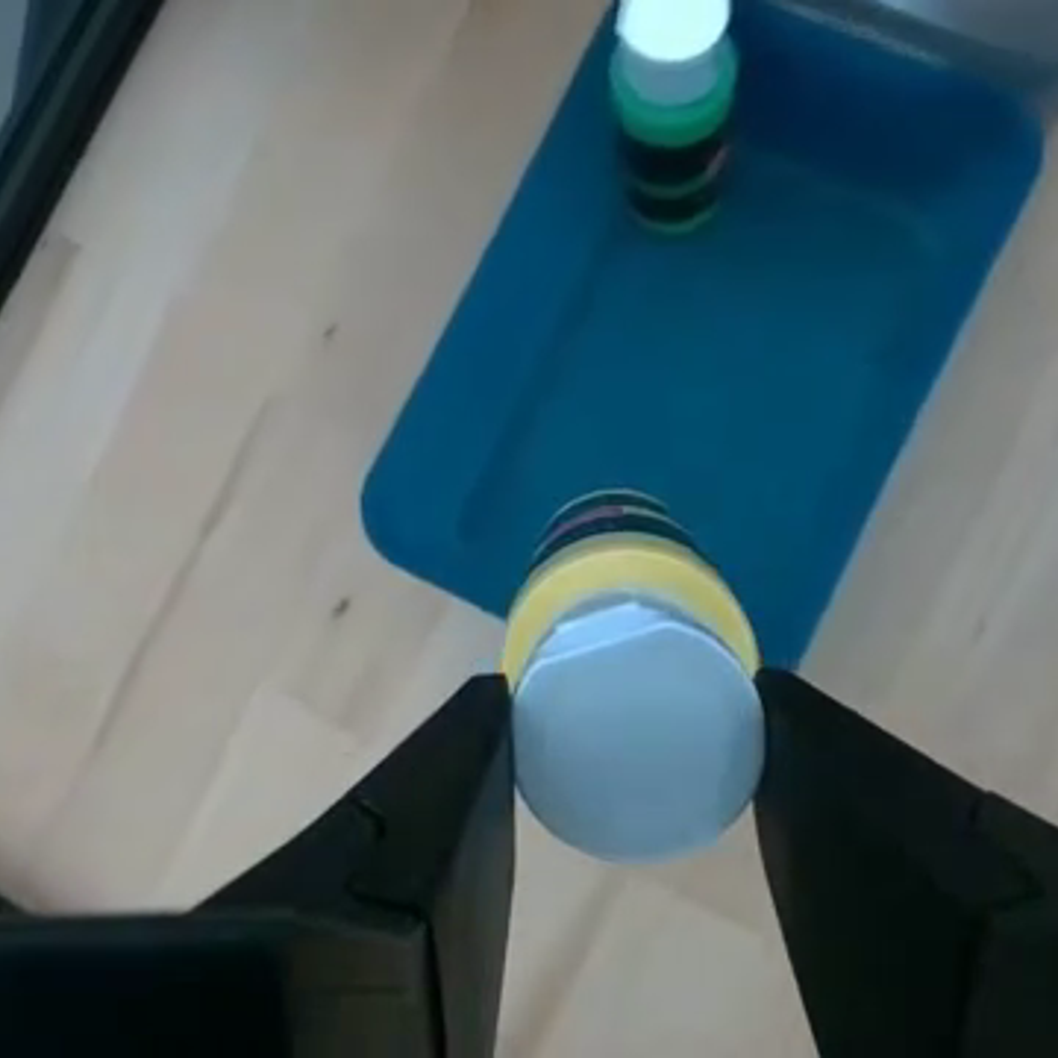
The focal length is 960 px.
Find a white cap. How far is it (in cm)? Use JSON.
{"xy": [636, 718], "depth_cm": 9.2}
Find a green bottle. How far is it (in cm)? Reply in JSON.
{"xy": [677, 57], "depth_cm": 22.8}
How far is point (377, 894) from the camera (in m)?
0.06
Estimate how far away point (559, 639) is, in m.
0.09
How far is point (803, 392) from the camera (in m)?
0.31
